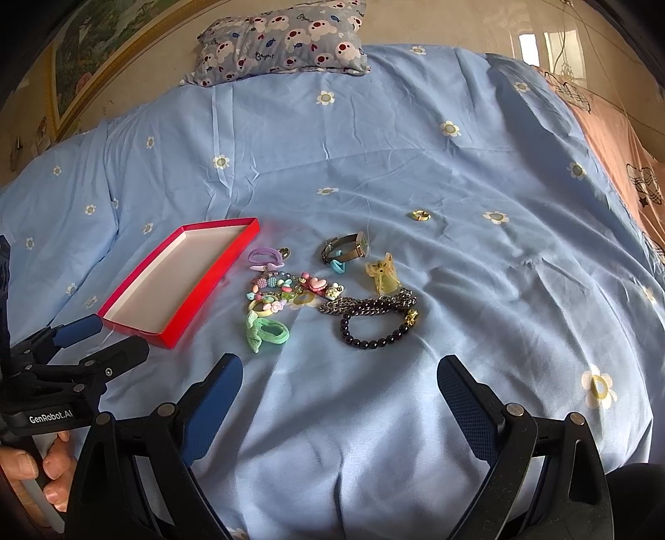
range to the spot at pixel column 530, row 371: 15.4 cm
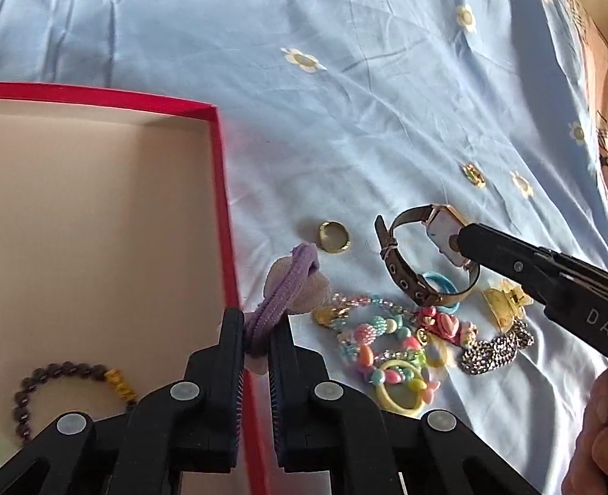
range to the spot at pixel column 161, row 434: 6.4 cm
